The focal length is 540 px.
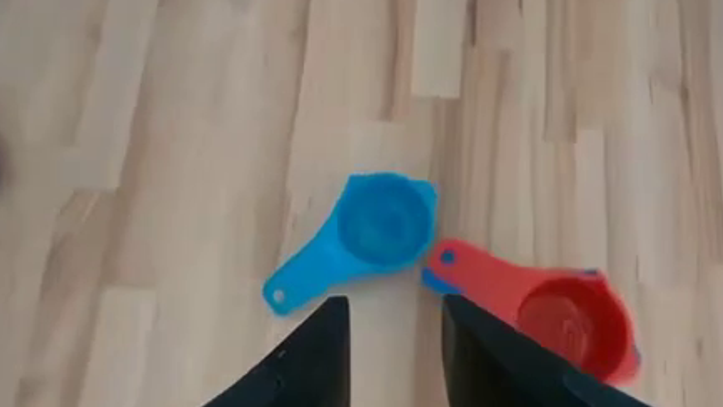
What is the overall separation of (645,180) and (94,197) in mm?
443

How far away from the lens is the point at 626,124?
45.0cm

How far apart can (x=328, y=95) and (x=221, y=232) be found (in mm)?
144

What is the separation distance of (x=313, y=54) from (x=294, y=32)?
0.089 feet

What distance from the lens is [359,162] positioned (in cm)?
44.4

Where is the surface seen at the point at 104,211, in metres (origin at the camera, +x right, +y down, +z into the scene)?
(-0.208, 0.006, 0.436)

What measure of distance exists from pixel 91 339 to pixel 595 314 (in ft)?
1.21

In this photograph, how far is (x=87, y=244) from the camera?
0.43 meters

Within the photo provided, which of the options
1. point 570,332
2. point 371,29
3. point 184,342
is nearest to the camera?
point 570,332

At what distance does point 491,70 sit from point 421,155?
97mm

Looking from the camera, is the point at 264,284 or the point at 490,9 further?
the point at 490,9

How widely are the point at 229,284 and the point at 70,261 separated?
0.13 meters

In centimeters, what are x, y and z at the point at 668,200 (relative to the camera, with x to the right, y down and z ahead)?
(24.1, -0.2, 43.1)

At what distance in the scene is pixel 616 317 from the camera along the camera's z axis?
0.35 m

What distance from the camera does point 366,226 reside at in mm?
399

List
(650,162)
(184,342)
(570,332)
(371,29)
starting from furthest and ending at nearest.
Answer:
(371,29), (650,162), (184,342), (570,332)

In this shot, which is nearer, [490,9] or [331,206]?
[331,206]

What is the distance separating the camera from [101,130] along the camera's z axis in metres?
0.46

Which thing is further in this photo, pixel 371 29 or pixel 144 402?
pixel 371 29

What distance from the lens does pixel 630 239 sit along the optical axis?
16.67 inches

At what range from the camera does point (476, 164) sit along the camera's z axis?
1.450 ft

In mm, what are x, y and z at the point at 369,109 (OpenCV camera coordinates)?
(7, -78, 456)

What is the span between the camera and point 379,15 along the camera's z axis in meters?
0.48
